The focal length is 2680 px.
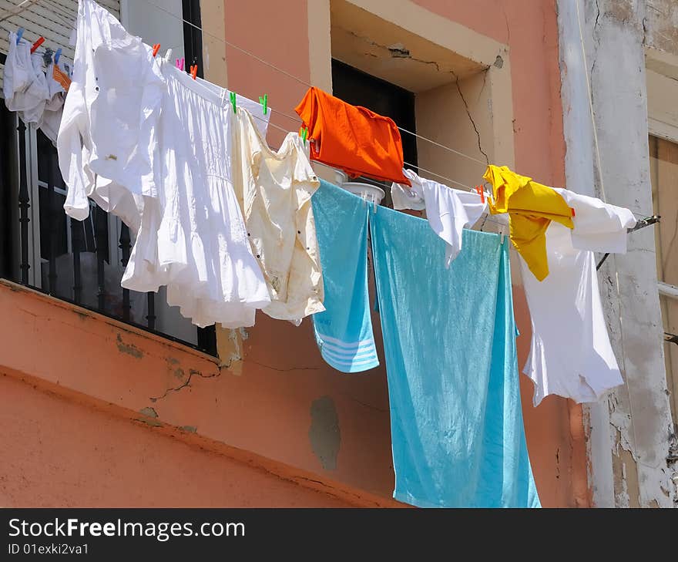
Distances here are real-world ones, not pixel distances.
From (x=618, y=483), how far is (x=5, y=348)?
4659 mm

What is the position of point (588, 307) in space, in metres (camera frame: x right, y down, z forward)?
(1.11, 0.12, 11.92)

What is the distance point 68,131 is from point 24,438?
1092 millimetres

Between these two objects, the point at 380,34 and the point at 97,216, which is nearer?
the point at 97,216

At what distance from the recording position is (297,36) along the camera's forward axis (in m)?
12.0

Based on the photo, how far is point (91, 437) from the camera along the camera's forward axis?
971cm

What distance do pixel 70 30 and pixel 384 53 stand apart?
252 cm

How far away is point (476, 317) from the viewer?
1137 cm

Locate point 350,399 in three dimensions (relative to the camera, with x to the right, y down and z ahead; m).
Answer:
(0.05, 0.50, 11.31)

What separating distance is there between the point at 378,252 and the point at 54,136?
1.44 metres

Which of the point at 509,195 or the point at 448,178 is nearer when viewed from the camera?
the point at 509,195

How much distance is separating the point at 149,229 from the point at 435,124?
483cm

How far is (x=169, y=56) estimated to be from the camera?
984 cm

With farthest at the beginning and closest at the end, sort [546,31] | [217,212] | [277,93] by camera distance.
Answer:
[546,31]
[277,93]
[217,212]

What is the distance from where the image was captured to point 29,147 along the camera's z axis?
1067 cm

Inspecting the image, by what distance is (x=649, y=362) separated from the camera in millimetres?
13682

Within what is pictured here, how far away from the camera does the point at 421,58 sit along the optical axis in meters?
13.4

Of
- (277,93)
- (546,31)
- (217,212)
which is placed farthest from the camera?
(546,31)

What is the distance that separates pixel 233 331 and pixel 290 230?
0.81 metres

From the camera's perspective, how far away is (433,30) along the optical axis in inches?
517

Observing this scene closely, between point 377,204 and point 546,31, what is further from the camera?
point 546,31

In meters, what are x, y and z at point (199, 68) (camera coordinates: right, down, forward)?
(-0.58, -0.88, 11.10)

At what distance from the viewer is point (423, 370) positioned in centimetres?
1077
